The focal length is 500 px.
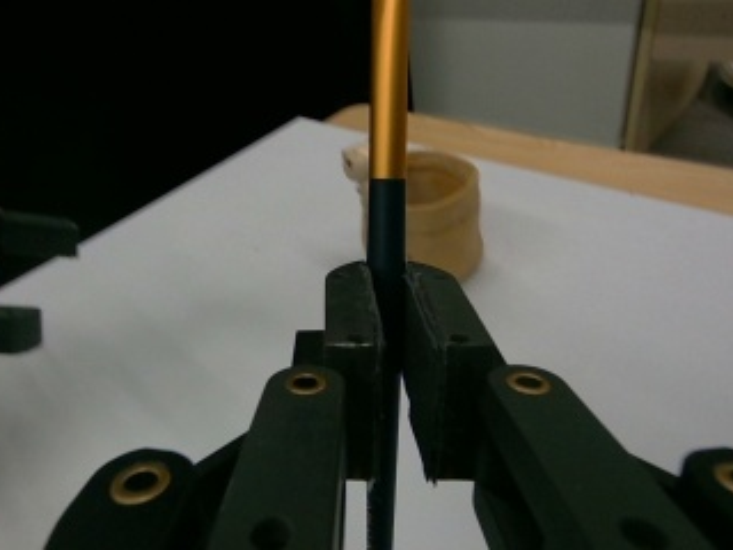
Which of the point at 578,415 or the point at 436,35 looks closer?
the point at 578,415

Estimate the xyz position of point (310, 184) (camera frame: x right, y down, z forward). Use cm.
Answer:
(-5.7, -9.1, 49.9)

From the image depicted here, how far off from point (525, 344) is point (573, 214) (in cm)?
13.8

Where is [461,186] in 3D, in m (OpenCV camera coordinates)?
(0.062, -0.058, 0.332)

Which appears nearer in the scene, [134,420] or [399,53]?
[399,53]

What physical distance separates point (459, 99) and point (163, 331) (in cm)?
148.8

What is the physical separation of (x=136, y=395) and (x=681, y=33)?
1.43 metres

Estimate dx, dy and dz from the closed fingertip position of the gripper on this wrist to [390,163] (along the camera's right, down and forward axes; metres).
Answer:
(0.001, -0.026, -0.026)

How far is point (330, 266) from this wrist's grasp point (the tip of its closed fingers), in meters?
0.28

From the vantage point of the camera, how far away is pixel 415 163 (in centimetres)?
34.6

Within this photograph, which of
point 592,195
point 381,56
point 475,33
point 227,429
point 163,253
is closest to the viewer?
point 381,56

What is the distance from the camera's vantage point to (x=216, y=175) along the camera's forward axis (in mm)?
558

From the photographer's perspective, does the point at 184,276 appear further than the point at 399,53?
Yes

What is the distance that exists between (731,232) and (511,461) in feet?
1.18

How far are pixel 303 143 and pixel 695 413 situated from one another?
46.3 cm

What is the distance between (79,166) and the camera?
979mm

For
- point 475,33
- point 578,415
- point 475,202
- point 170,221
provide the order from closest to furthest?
point 578,415 < point 475,202 < point 170,221 < point 475,33

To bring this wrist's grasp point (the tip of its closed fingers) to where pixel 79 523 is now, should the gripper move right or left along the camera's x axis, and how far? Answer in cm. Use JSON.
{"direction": "left", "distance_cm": 3.2}

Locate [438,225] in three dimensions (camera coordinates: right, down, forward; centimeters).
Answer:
(4.3, -2.9, 30.0)

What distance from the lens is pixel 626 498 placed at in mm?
50

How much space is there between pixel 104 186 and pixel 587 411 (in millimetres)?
1147

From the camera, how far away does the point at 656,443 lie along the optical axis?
0.24 m

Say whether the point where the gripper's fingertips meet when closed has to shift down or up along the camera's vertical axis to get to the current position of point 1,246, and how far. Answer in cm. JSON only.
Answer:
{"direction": "up", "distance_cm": 2.3}

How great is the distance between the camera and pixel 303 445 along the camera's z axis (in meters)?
0.06

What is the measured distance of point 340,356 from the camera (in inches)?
2.83

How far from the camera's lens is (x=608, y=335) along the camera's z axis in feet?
0.96

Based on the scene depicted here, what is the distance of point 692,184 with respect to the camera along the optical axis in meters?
0.42
